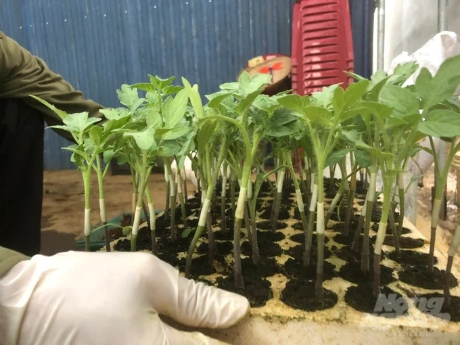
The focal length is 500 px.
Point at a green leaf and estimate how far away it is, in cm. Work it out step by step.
Pixel: (400, 100)
Endpoints: (381, 90), (418, 110)
Size in the image = √((418 − 381)² + (110 − 90)²) = 42 px
True size ≈ 3.5 cm
Depth = focal length × true size / size in the image = 500 × 3.5 / 42 = 41.7 cm
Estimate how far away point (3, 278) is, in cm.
40.4
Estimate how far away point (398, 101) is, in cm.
41.8
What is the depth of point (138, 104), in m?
0.599
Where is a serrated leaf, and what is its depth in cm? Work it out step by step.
Pixel: (194, 98)
Endpoints: (184, 78), (203, 118)
Size in the image = √((203 − 184)² + (118 − 78)²) = 44 px
True size ≈ 4.0 cm
Depth = focal length × true size / size in the image = 500 × 4.0 / 44 = 45.5 cm
